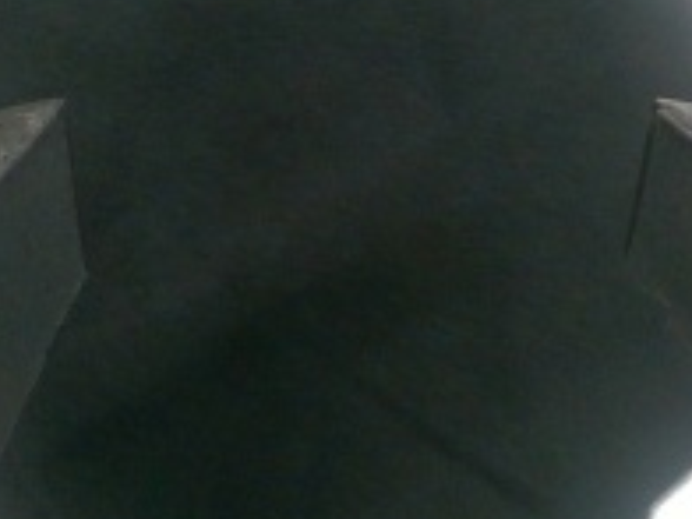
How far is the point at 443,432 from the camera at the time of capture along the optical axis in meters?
0.13

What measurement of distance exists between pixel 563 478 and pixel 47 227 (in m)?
0.09

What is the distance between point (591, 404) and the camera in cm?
13.5

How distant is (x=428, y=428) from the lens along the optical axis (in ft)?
0.42

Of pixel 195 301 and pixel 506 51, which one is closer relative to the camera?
pixel 195 301

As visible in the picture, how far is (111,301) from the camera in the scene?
123 millimetres

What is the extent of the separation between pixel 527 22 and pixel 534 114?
2.0 cm

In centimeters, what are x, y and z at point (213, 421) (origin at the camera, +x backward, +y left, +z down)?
(-12.3, 2.1, 2.6)

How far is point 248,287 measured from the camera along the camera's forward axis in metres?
0.13

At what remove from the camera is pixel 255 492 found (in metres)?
0.12

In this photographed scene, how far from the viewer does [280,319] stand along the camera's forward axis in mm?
129

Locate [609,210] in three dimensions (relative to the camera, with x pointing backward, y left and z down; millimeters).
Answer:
(-144, -49, -9)

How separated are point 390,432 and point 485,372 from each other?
0.064 ft

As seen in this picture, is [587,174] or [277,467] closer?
[277,467]

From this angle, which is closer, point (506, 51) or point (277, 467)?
point (277, 467)

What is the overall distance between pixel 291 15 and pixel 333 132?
2.3 centimetres

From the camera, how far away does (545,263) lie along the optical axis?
0.14 m

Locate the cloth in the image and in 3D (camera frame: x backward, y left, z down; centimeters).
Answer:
(312,40), at (-13.9, 0.6, -4.0)
